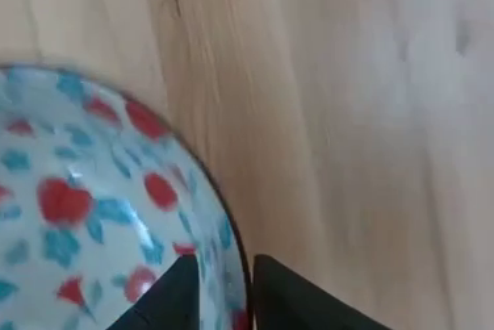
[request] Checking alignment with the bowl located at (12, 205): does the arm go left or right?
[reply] Left.
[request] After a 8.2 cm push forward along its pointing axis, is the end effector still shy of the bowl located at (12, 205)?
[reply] Nope.
